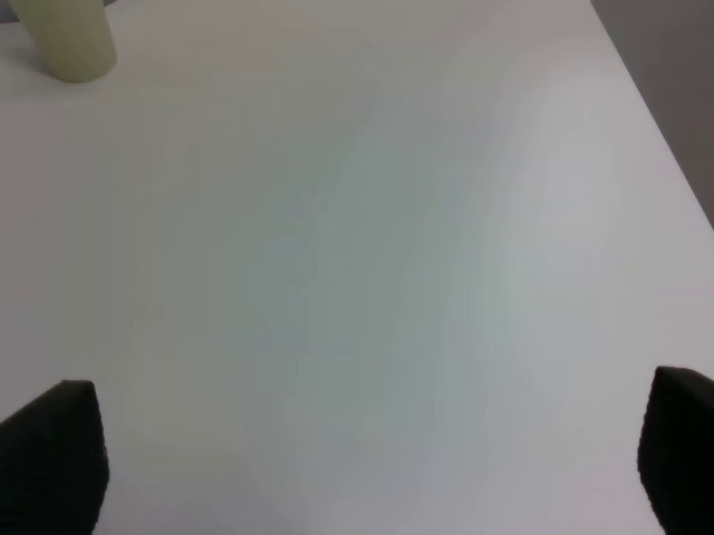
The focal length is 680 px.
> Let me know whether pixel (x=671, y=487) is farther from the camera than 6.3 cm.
yes
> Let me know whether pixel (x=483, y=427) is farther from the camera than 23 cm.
yes
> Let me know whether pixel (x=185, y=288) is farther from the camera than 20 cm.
yes
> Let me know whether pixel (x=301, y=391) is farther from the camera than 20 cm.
yes
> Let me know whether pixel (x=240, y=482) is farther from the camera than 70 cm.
no
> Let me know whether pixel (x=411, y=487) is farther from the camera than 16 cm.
yes
